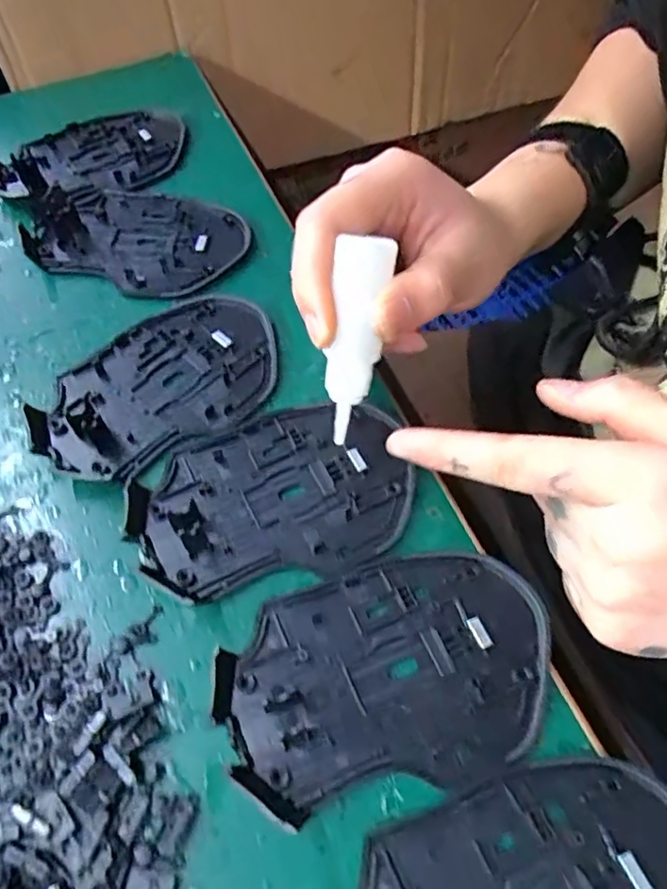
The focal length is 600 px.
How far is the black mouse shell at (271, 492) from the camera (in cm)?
23.8
